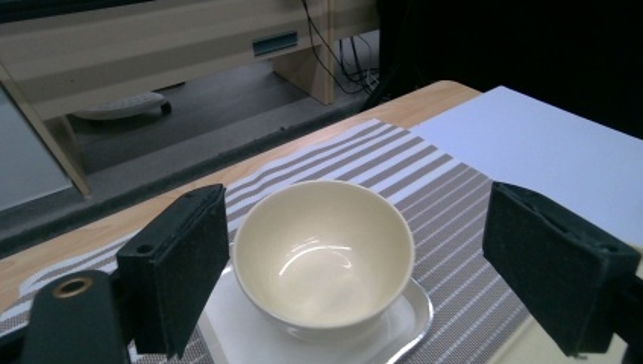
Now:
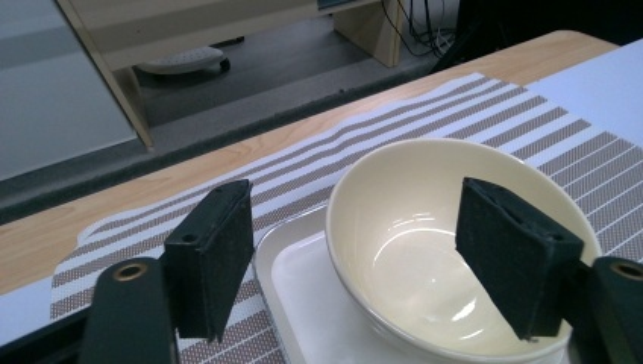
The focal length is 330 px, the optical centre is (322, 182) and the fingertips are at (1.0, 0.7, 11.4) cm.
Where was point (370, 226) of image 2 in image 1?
[273, 253]
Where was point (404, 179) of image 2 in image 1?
[298, 213]
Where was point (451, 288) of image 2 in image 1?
[339, 290]
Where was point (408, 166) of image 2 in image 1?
[301, 202]
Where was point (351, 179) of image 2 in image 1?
[253, 218]
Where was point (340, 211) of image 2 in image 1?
[245, 245]
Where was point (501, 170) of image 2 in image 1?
[370, 204]
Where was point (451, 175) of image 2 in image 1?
[335, 207]
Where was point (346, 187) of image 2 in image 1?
[250, 225]
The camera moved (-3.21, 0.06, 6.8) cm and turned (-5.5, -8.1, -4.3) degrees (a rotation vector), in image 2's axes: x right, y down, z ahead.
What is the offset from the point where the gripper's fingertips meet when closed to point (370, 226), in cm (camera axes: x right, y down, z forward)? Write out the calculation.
Same point in image 1: (273, 253)
Lens distortion: small
Corrected for the turn = (273, 253) rotated by (5.5, 8.1, 4.3) degrees = (317, 218)
Shift in x = 317 - 370 = -53 px
Pixels from centre = 317 - 322 = -5 px
Depth = (focal length * move right - pixels from centre * move ahead) / shift = (330 * (-3.21) - (-5) * 6.8) / (-53) = (-1059.3 - (-34)) / (-53) = -1025.3 / (-53) = 19.3 cm
Right of the camera = (x - centre x) * depth / focal length = (370 - 322) * 19.3 / 330 = 2.8 cm
Down from the camera = (y - centre y) * depth / focal length = (226 - 182) * 19.3 / 330 = 2.6 cm
Offset = (right, down, depth) - fingertips = (2.8, 2.6, 19.3) - (1.0, 0.7, 11.4) = (1.8, 1.9, 7.9) cm
Between the fingers? no
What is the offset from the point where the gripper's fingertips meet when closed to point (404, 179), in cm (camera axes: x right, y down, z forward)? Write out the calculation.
Same point in image 1: (298, 213)
Lens distortion: small
Corrected for the turn = (298, 213) rotated by (5.5, 8.1, 4.3) degrees = (344, 181)
Shift in x = 344 - 404 = -60 px
Pixels from centre = 344 - 322 = 22 px
Depth = (focal length * move right - pixels from centre * move ahead) / shift = (330 * (-3.21) - 22 * 6.8) / (-60) = (-1059.3 - 149.6) / (-60) = -1208.9 / (-60) = 20.1 cm
Right of the camera = (x - centre x) * depth / focal length = (404 - 322) * 20.1 / 330 = 5.0 cm
Down from the camera = (y - centre y) * depth / focal length = (179 - 182) * 20.1 / 330 = -0.2 cm
Offset = (right, down, depth) - fingertips = (5.0, -0.2, 20.1) - (1.0, 0.7, 11.4) = (4.0, -0.9, 8.7) cm
Between the fingers? no
